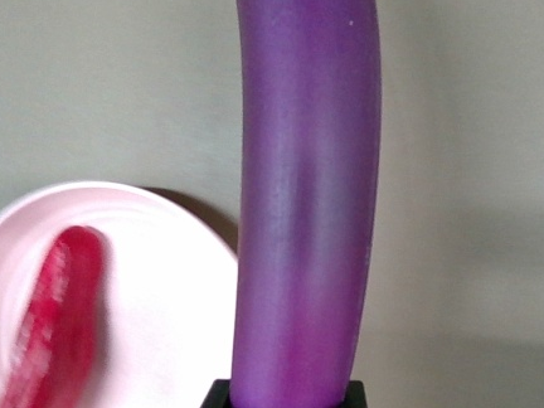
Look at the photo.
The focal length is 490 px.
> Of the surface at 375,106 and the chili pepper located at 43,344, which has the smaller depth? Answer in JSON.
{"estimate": "surface at 375,106"}
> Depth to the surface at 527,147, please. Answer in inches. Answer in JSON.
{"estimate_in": 9.0}
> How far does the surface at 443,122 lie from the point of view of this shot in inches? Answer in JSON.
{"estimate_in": 9.5}
